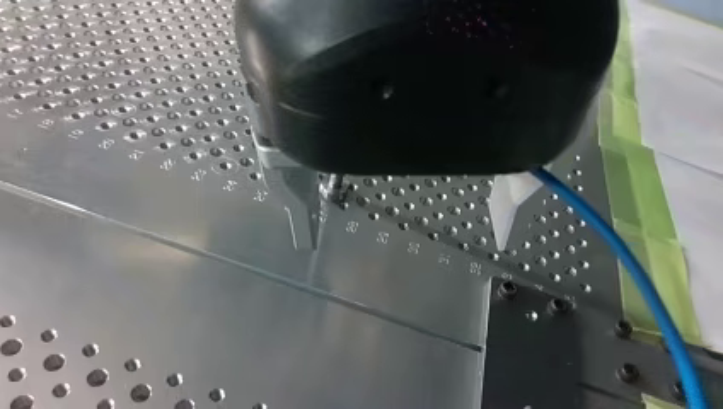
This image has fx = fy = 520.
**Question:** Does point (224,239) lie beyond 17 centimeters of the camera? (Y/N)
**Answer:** Y

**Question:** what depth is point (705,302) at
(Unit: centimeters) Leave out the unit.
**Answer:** 34.1

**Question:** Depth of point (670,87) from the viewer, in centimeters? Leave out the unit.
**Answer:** 57.5

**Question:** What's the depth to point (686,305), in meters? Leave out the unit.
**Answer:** 0.335

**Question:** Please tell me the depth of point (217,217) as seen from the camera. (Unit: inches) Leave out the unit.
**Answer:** 11.8

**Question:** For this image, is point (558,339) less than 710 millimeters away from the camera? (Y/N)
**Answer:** Y

